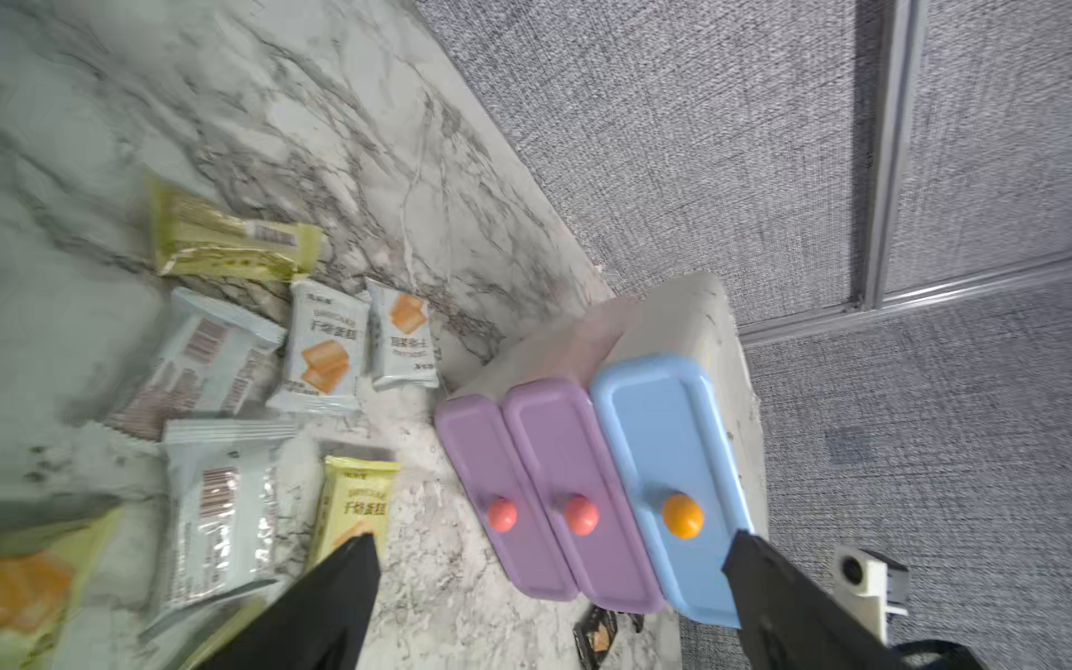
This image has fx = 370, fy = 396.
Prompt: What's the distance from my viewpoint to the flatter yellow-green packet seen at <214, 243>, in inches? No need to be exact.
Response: 8

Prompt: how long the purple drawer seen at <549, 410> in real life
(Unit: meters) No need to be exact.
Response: 0.19

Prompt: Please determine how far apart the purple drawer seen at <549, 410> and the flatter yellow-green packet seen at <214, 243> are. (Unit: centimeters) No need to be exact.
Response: 21

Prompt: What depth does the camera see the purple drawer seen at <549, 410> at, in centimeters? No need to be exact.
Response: 26

